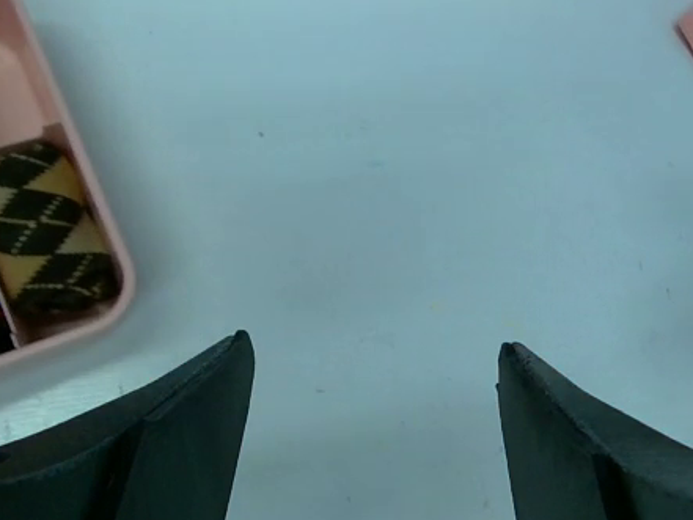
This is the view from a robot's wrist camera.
Range to pixel [390, 142] in centimetres? No need to be exact. ~50 cm
How far is pixel [299, 335] from me, looking through this camera in centimetres? No need to be exact. ~43 cm
Please tell me the depth of pixel [494, 478] as seen from the camera. Answer in centimetres. No need to be exact. ~44 cm
From the camera, how far is pixel [148, 151] in centimetres? No need to be exact. ~44 cm
Tell me how far into the scene pixel [462, 98] sits, measured from the camera. Answer in centimetres. No need to be exact. ~53 cm
distance pixel [494, 478] and pixel [194, 76]
Answer in centimetres. No need to be exact. ~37 cm
